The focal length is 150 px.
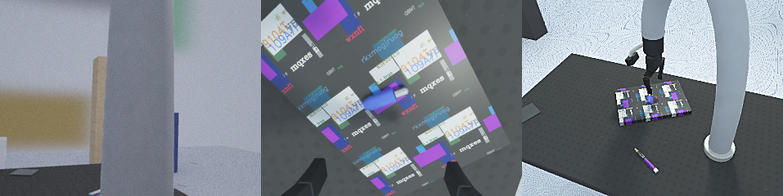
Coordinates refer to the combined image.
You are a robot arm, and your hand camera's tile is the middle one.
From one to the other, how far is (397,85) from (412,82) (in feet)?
0.05

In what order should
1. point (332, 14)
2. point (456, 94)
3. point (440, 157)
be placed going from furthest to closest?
1. point (440, 157)
2. point (456, 94)
3. point (332, 14)

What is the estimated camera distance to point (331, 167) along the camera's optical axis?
8.21 inches

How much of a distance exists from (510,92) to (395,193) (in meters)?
0.19

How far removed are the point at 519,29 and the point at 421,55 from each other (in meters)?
0.10

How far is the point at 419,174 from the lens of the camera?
0.633 feet

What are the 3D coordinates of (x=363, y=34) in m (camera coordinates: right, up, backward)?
(-0.025, 0.056, -0.135)

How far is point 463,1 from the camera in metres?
0.14

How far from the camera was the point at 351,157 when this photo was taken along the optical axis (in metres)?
0.18

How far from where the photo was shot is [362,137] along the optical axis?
0.567 ft

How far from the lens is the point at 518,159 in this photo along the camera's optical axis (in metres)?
0.20

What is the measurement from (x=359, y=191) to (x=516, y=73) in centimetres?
25.1

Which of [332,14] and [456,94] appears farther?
[456,94]

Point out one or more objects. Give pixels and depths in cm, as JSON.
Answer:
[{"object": "plug", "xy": [384, 98], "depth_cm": 14.2}, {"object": "book", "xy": [371, 61], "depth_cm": 14.3}]

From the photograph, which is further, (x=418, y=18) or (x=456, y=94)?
(x=456, y=94)

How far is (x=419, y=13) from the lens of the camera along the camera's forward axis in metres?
0.13

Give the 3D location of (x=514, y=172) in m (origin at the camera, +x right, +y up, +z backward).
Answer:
(0.172, -0.104, -0.212)

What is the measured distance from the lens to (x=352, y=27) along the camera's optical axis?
13.3cm
